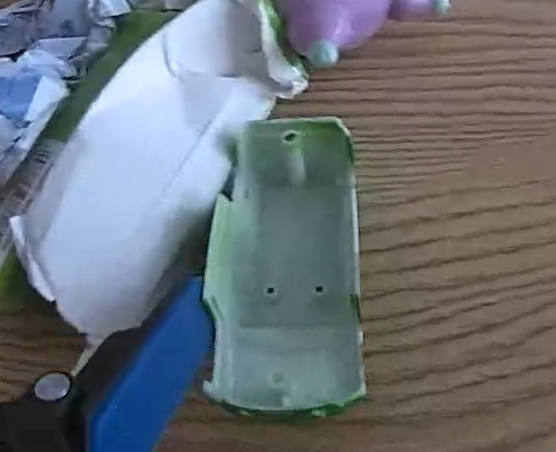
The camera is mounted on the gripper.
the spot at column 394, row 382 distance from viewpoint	12.7 cm
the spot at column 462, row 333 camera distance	12.8 cm
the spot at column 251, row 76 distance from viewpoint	15.5 cm
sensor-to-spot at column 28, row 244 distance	12.3 cm
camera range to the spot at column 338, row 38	14.8 cm
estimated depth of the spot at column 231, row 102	15.1 cm
